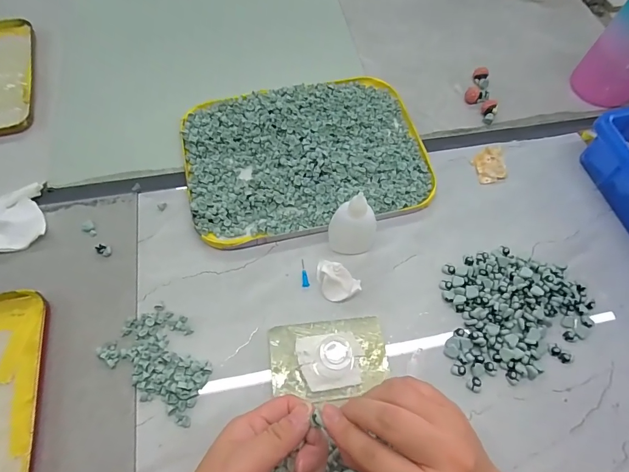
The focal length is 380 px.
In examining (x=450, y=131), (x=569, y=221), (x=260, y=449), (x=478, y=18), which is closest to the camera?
(x=260, y=449)

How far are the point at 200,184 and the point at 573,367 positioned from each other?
0.413m

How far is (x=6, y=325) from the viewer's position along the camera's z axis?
351mm

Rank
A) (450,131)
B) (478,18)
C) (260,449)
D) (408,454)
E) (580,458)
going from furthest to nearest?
(478,18), (450,131), (580,458), (260,449), (408,454)

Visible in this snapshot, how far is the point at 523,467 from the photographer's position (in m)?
0.313

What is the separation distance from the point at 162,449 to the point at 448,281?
30.1 cm

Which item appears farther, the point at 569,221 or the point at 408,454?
the point at 569,221

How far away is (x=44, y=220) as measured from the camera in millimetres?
400

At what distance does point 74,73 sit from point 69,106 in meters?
0.063

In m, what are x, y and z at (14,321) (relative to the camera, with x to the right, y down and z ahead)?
(-0.279, 0.079, 0.351)

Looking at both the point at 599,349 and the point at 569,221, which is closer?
the point at 599,349

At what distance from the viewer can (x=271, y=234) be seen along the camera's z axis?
15.52 inches

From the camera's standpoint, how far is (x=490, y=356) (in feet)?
1.148

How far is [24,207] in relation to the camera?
404 mm

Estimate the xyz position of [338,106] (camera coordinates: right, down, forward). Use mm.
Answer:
(29, -160, 466)

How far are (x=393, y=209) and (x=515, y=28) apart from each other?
409 mm

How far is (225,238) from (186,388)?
5.75 inches

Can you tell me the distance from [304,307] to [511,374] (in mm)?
199

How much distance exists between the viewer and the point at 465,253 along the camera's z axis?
0.400 meters

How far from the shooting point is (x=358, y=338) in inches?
13.88

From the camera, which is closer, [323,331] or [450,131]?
[323,331]

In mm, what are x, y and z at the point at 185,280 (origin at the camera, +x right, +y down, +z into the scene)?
(-130, 45, 382)

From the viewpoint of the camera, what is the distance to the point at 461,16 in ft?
1.935
